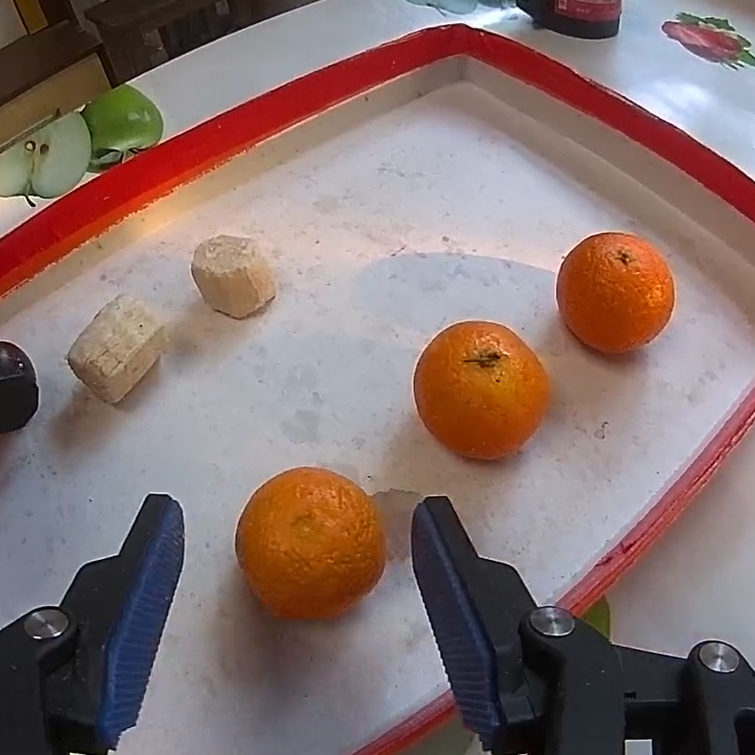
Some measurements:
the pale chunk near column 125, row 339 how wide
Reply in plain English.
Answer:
The pale chunk near column 125, row 339: about 3.0 cm.
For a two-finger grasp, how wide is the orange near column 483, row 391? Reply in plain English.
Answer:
I'd put it at 3.5 cm.
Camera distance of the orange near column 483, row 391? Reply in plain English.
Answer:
That's 13.5 cm.
